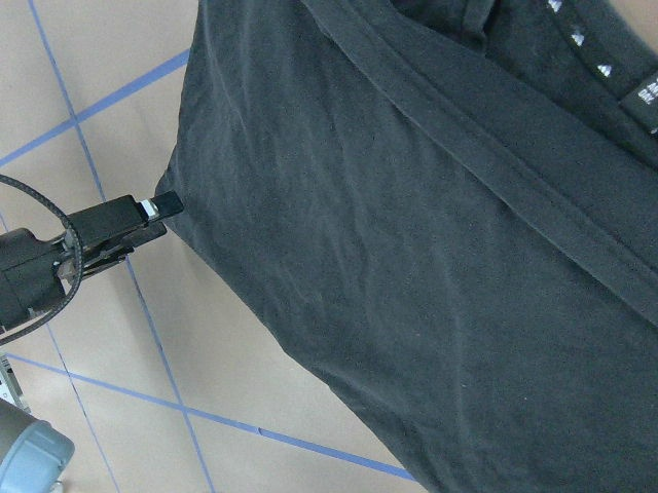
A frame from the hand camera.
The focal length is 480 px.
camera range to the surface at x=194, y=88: 40.9 centimeters
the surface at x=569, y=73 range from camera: 23.8 centimeters
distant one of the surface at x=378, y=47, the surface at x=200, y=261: the surface at x=200, y=261
